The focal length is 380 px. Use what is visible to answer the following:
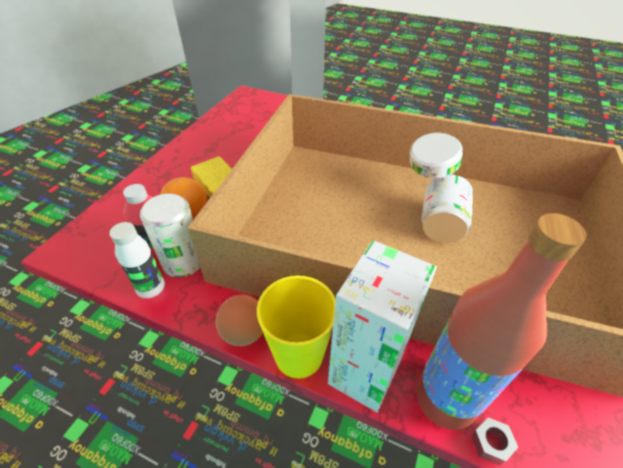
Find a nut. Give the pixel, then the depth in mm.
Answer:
(501, 435), 440 mm

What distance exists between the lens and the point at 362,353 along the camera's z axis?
1.284ft

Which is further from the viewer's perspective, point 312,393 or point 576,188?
point 576,188

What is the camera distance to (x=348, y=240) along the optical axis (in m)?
0.66

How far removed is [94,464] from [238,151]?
3.735 ft

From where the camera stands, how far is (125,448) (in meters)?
1.27

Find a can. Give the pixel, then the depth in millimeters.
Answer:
[435,155], 647 millimeters

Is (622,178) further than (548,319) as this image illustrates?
Yes

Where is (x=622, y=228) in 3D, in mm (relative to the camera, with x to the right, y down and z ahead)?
(469, -8, 578)

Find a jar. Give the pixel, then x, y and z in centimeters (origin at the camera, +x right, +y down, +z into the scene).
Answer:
[447, 209], at (21.4, -3.9, 60.5)

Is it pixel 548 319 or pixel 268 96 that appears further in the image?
pixel 268 96

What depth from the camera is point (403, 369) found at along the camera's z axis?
0.51 metres

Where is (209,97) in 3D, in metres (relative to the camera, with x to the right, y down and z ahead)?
(-0.456, -0.609, 1.721)

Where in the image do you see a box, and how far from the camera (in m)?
(376, 321), 0.341 m

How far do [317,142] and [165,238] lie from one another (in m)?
0.42

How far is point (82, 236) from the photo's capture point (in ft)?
2.19

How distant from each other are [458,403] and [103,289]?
51.9 cm

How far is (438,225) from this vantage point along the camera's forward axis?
62.6 cm

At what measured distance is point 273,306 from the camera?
1.553 ft

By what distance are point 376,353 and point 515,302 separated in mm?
138

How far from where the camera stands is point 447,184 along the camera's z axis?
0.64 m
